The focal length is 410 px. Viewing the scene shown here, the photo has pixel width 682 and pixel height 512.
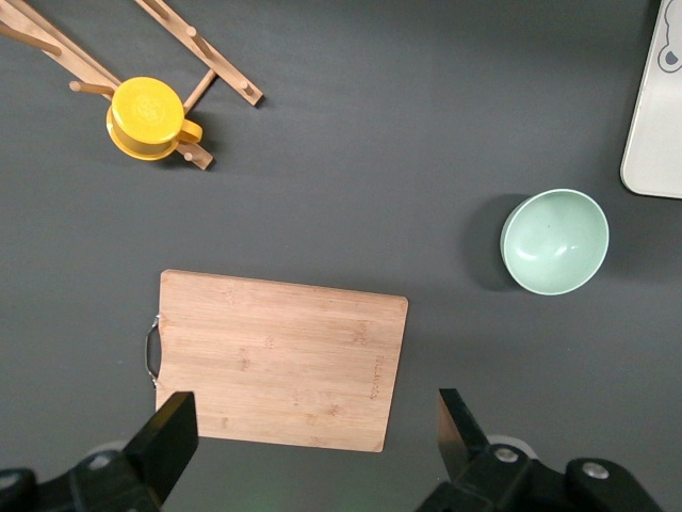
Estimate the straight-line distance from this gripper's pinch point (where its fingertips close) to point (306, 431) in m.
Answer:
0.473

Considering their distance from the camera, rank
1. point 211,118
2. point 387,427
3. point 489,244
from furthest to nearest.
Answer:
point 387,427 → point 489,244 → point 211,118

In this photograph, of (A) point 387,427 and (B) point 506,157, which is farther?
(A) point 387,427

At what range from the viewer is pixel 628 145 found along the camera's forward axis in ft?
1.769

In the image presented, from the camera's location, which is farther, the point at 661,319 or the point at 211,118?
the point at 661,319

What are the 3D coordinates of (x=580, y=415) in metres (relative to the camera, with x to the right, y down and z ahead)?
(0.360, 0.236, 0.624)

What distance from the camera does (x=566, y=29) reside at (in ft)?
1.686

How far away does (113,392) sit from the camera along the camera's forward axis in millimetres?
584

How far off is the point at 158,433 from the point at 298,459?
1.821 feet

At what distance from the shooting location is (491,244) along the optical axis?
565 millimetres

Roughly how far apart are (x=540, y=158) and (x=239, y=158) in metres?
0.395

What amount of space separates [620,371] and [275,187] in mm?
572

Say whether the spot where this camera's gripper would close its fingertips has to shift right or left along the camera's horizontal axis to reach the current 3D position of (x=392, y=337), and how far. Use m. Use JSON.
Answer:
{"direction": "right", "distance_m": 0.077}

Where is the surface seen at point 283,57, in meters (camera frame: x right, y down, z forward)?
(-0.074, -0.250, 0.506)

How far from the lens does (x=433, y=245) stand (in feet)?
1.844

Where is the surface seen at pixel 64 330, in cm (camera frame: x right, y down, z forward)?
(-38.5, 9.6, 56.3)

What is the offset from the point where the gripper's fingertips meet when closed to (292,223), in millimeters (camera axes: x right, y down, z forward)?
(-58, -111, 383)

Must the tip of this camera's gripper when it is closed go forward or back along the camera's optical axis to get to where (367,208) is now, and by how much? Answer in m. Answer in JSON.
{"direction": "forward", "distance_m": 0.384}

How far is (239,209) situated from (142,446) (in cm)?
45.0

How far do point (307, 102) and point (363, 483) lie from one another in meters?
0.557

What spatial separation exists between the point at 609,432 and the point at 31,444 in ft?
2.834

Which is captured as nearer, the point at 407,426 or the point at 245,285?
the point at 245,285

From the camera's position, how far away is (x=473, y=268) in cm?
57.1

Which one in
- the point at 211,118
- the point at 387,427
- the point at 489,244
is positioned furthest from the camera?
the point at 387,427

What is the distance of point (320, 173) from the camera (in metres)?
0.536

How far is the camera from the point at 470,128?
0.533m

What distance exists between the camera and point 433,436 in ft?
2.032
